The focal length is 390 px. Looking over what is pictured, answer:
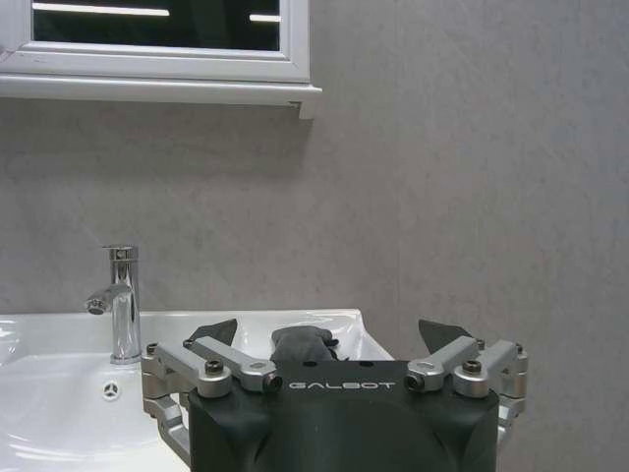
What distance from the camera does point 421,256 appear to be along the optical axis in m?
0.748

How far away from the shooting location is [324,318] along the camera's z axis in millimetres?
703

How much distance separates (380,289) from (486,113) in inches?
16.14

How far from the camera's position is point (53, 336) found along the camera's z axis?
655mm

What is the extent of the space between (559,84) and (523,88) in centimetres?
8.0

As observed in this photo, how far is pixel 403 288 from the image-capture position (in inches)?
29.44

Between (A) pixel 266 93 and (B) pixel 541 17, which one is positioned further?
(B) pixel 541 17

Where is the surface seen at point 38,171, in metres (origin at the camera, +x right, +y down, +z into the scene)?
(-0.487, -0.122, 0.682)

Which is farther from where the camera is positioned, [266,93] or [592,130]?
[592,130]

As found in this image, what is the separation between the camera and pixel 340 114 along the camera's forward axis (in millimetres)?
733

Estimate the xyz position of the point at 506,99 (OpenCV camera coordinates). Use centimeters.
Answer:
(39.4, -28.0, 76.3)

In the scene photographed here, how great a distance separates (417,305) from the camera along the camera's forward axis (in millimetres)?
750

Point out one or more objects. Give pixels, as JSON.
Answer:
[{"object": "black towel", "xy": [301, 345]}]

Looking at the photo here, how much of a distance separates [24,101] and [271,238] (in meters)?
0.506

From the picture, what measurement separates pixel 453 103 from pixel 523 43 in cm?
19.7

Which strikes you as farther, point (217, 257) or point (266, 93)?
point (217, 257)

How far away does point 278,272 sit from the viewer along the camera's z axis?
721 millimetres

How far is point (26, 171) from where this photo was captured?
0.680 metres
